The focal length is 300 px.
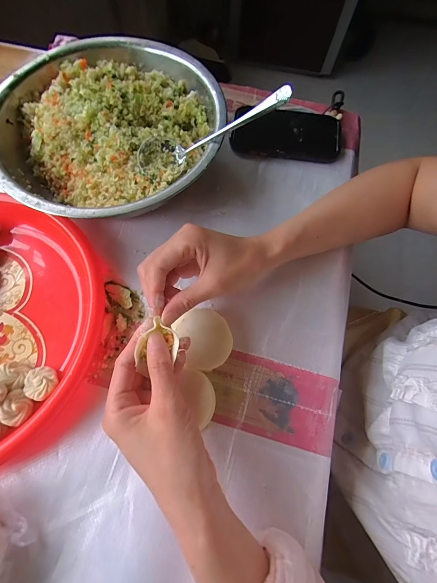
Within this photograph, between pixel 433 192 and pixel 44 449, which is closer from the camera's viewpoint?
pixel 44 449

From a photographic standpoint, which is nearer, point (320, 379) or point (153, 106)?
point (320, 379)

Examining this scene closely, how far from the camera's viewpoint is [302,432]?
0.30m

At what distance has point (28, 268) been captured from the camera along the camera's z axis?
343 millimetres

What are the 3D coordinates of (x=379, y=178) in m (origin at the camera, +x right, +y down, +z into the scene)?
(0.191, -0.136, 0.354)

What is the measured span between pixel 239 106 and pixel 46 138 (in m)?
0.28

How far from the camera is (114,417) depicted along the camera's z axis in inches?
8.86

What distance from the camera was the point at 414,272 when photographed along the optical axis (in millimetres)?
511

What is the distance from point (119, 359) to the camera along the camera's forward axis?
0.25 metres

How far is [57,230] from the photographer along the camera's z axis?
33.9cm

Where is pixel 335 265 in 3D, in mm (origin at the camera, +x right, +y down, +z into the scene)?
(139, -33, 359)

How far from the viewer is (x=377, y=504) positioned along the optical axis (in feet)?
1.04

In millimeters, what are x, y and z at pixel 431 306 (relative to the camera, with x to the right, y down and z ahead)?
(357, 22, 513)

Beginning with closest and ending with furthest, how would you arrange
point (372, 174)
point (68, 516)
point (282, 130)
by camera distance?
point (68, 516) → point (372, 174) → point (282, 130)

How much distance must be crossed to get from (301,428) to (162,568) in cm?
16.8

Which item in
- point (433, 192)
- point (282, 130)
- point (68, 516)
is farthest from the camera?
point (282, 130)

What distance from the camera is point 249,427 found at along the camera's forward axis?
302mm

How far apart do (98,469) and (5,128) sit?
39.9cm

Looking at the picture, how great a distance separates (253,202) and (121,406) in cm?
28.5

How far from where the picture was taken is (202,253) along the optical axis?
0.26 meters

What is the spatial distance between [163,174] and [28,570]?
396mm

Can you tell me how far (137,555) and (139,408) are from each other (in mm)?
136

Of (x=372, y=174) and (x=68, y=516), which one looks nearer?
(x=68, y=516)
